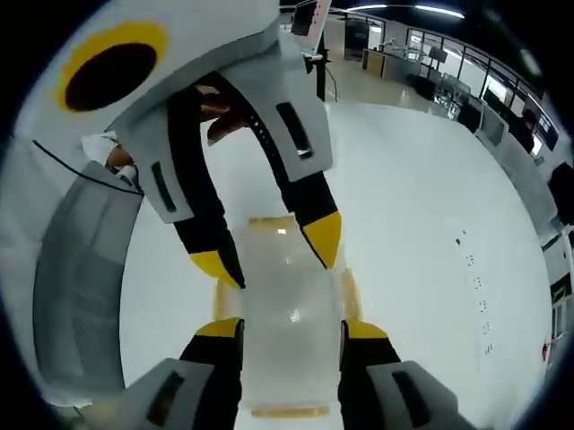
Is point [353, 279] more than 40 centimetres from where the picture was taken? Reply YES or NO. NO
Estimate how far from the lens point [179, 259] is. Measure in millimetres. 247 millimetres, roughly.
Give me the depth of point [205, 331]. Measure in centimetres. 8.1 centimetres from the camera.
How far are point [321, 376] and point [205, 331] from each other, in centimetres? Looks like 16.0 centimetres.
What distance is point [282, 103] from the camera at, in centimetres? It's roughly 6.2 centimetres from the lens.
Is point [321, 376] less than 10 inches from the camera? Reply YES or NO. YES
